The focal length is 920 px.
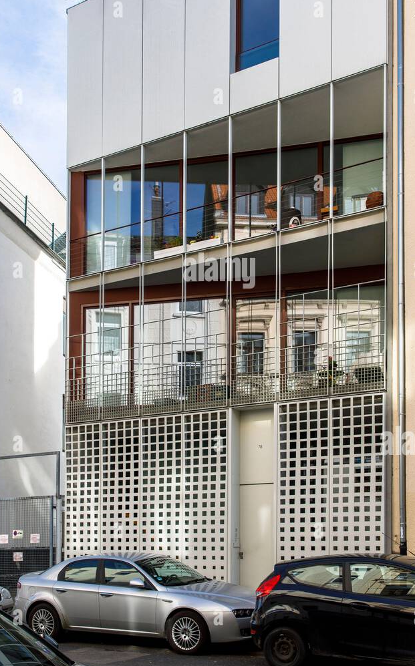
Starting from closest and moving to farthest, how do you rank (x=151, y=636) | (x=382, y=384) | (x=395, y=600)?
1. (x=395, y=600)
2. (x=151, y=636)
3. (x=382, y=384)

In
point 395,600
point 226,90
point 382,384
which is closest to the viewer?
point 395,600

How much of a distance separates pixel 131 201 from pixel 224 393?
553 cm

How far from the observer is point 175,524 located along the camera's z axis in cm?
1838

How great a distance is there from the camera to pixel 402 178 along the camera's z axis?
1619 cm

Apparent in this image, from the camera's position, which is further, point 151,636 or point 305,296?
point 305,296

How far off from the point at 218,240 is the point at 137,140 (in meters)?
3.07

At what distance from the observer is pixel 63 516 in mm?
20659

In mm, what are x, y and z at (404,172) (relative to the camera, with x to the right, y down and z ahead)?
(3480, -2842, 16183)

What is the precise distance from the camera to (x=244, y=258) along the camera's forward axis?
1872 centimetres

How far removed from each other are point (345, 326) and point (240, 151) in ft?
17.1

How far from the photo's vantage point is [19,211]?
29464 mm

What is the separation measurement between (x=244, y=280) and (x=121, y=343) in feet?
10.9

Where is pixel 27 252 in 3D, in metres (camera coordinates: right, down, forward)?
(-5.67, -2.54, 29.05)

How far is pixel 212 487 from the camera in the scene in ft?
59.6

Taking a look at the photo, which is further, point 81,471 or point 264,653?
point 81,471

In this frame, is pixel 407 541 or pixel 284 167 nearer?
pixel 407 541

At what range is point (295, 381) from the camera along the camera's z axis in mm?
17302

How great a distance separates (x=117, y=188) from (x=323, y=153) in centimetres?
492

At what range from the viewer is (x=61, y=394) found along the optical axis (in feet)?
101

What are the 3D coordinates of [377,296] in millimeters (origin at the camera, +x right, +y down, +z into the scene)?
(3311, -701, 17899)

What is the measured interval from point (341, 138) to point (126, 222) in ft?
17.1

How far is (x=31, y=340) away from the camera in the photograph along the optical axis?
28626 mm
